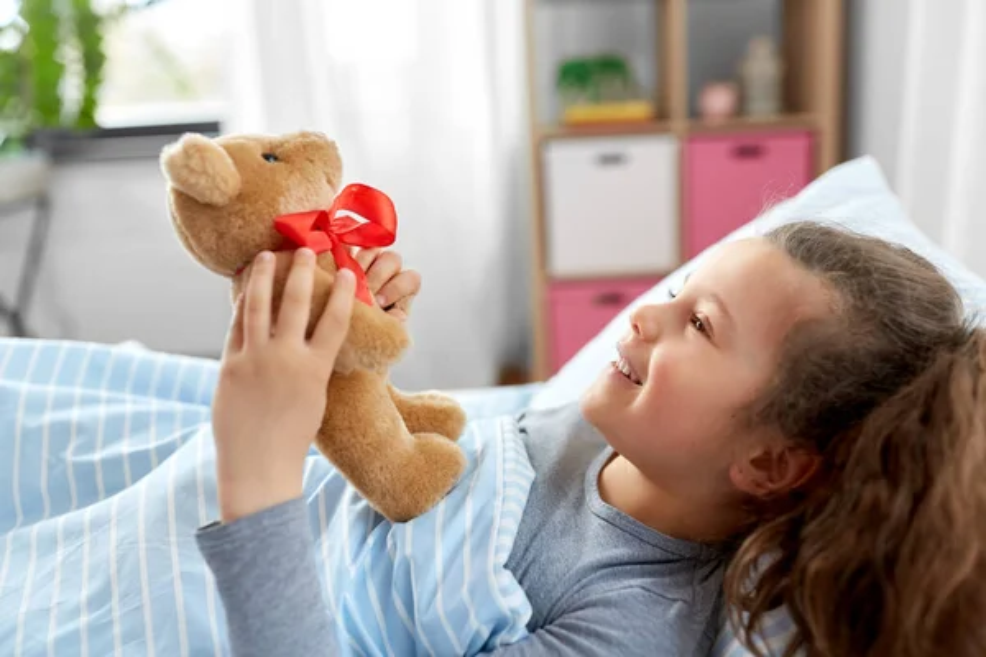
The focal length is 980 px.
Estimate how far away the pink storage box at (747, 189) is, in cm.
230.9
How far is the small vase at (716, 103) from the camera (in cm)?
243.6
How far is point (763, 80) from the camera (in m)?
2.439
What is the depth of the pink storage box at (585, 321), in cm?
239.1
